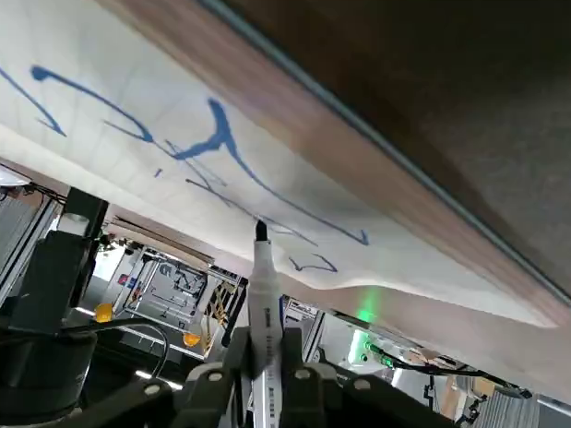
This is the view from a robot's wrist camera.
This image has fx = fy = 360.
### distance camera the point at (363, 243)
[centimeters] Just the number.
10.7

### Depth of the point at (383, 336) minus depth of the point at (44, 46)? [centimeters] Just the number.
73.7

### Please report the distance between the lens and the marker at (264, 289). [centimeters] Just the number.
13.4

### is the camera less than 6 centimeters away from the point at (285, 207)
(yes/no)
no

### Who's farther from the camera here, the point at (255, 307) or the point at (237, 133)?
point at (255, 307)

